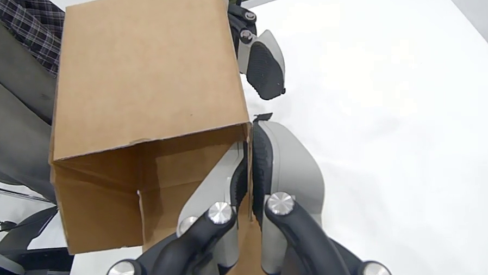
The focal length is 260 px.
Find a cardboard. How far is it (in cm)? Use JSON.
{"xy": [150, 105], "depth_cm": 11.1}
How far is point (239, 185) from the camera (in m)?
0.105
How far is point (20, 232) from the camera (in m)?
0.701
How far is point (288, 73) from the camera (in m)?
0.407
